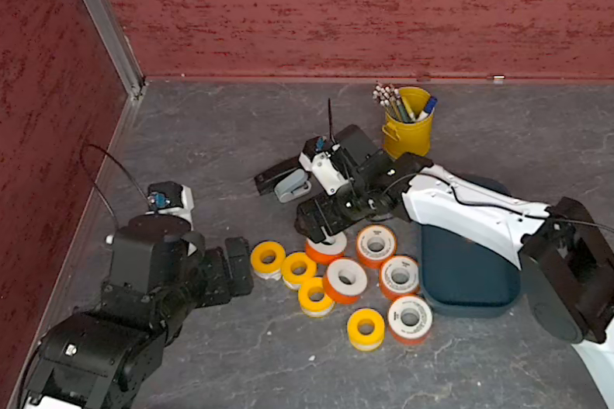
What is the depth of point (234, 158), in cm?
110.2
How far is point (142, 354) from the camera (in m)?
0.48
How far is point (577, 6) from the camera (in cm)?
111.9
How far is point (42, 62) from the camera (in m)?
0.94
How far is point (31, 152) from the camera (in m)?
0.91
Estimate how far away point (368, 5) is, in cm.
111.1
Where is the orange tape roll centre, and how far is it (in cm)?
(345, 279), 92.1 cm
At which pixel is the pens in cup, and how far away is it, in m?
(387, 95), 0.978 m
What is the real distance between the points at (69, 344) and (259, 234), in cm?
53.6
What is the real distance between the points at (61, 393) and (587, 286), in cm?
48.9
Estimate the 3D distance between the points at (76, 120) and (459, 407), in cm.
83.5
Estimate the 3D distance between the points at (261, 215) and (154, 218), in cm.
47.7
